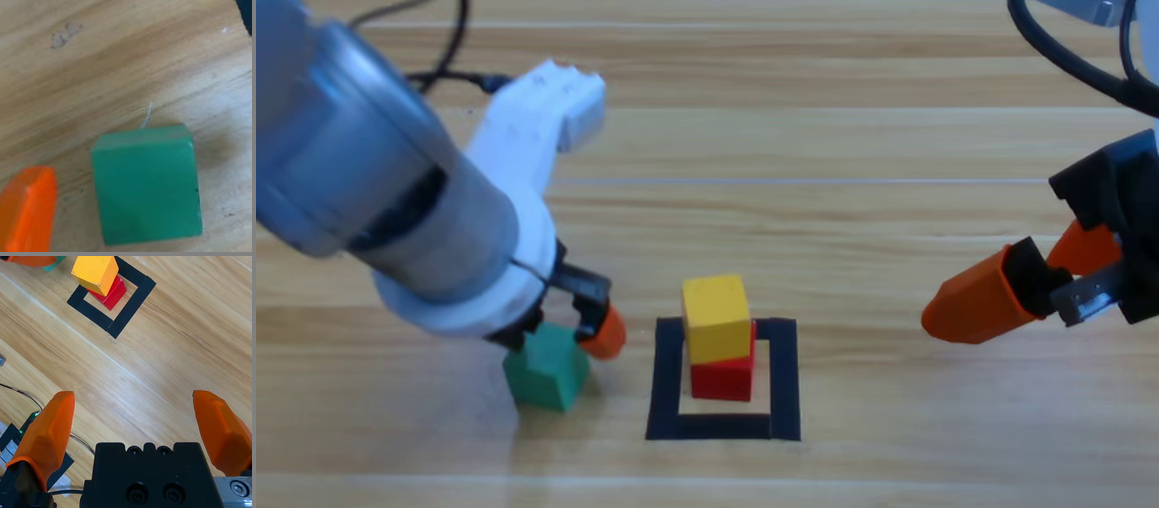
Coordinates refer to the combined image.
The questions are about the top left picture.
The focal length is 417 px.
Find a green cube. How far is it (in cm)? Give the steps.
Pixel: (146, 183)
Endpoints: (95, 189), (197, 177)
Span in pixels = √((197 − 95)² + (189 − 177)²) = 103 px
Physical span ≈ 3.9 cm
Depth = focal length × physical span ÷ span in pixels = 417 × 3.9 ÷ 103 = 15.8 cm
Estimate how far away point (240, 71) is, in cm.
19.3
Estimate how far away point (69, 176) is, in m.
0.203
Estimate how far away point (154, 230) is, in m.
0.165
